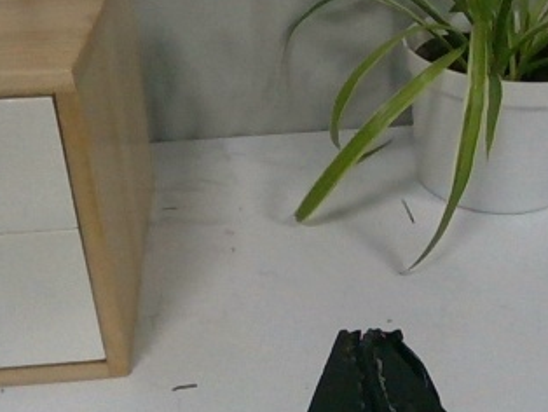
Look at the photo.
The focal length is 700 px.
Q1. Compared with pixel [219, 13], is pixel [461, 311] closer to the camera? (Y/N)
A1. Y

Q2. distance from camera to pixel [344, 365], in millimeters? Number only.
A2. 90

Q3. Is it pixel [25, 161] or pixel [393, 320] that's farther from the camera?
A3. pixel [393, 320]

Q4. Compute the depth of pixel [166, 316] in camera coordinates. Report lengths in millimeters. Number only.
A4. 494

